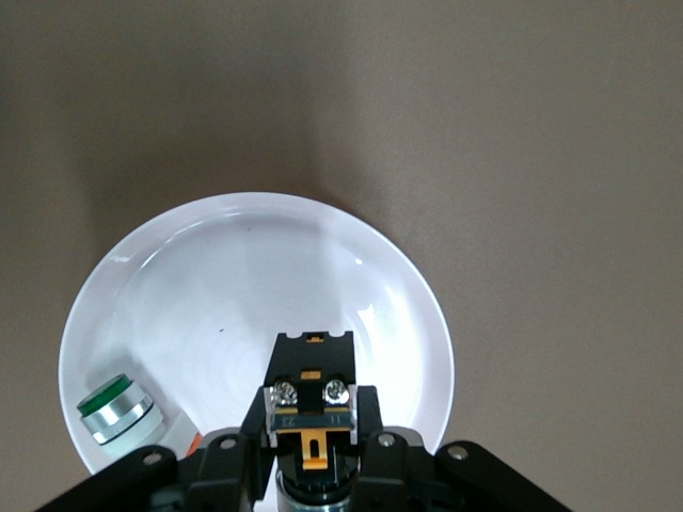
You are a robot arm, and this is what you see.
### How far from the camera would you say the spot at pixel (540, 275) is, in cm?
21.4 cm.

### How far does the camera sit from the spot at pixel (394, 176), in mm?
200 mm.

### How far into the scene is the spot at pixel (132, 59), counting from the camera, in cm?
18.3 cm.

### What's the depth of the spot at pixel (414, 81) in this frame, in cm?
19.3 cm.

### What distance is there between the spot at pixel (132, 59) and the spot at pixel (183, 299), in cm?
11.1 cm.

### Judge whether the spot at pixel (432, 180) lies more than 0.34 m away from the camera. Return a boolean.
False

